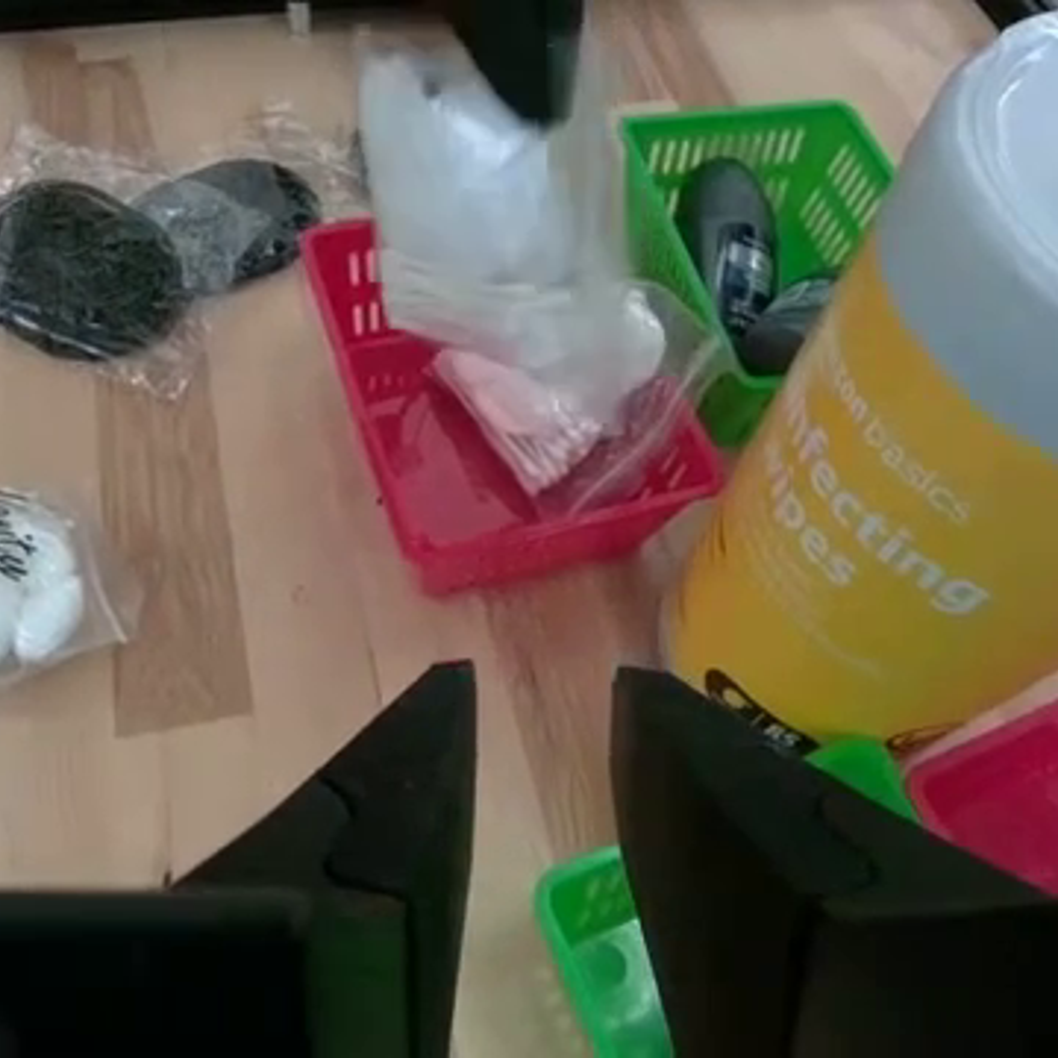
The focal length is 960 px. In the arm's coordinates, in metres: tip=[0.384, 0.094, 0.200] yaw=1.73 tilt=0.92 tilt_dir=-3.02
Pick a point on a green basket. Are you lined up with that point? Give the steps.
Green basket: at (800, 145)
Spot straight below the gripper: (449, 965)
Gap right in the image ≈ 0.157 m
Gap up in the image ≈ 0.342 m
Image right, in the arm's axes = (cos(yaw), sin(yaw)) = (cos(1.73), sin(1.73)) = (-0.159, 0.987)
Image up, in the arm's axes = (-sin(yaw), cos(yaw)) = (-0.987, -0.159)
Move = gap right * image right + gap up * image up = 0.157 * (-0.159, 0.987) + 0.342 * (-0.987, -0.159) = (-0.363, 0.101) m
New position = tip + move = (0.384, 0.094) + (-0.363, 0.101) = (0.021, 0.195) m
Distance to move = sqrt((-0.363)^2 + 0.101^2) = 0.377 m
Lined up (within 0.02 m)? 0.377 >= 0.02, so no
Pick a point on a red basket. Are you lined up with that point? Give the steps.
Red basket: at (415, 442)
Spot straight below the gripper: (449, 965)
Gap right in the image ≈ -0.014 m
Gap up in the image ≈ 0.195 m
Image right, in the arm's axes = (cos(yaw), sin(yaw)) = (cos(1.73), sin(1.73)) = (-0.159, 0.987)
Image up, in the arm's axes = (-sin(yaw), cos(yaw)) = (-0.987, -0.159)
Move = gap right * image right + gap up * image up = -0.014 * (-0.159, 0.987) + 0.195 * (-0.987, -0.159) = (-0.190, -0.045) m
New position = tip + move = (0.384, 0.094) + (-0.190, -0.045) = (0.194, 0.049) m
Distance to move = sqrt((-0.190)^2 + (-0.045)^2) = 0.195 m
Lined up (within 0.02 m)? 0.195 >= 0.02, so no
